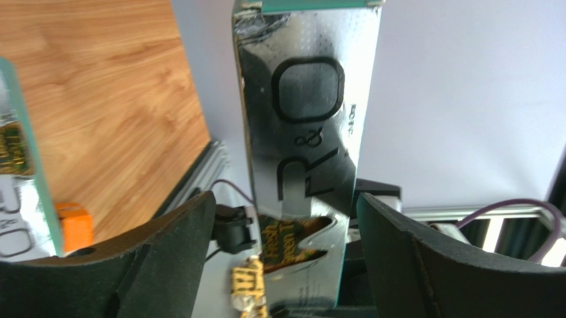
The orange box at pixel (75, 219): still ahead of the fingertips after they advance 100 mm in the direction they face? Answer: no
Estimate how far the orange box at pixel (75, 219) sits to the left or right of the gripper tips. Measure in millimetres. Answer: left by 237 mm
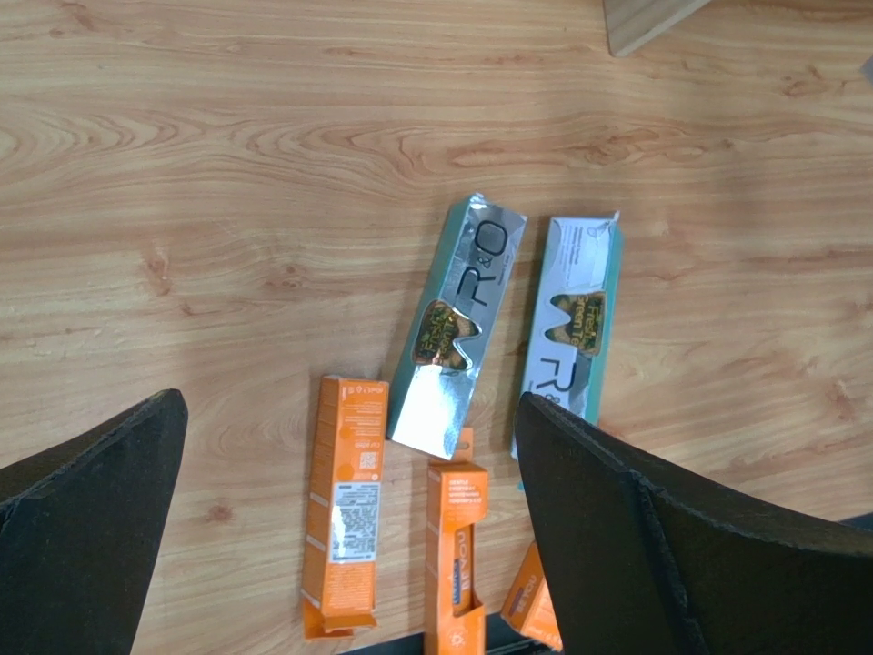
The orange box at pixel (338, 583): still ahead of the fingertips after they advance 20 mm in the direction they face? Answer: yes
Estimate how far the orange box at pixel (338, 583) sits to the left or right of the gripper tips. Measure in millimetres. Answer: left by 9 mm
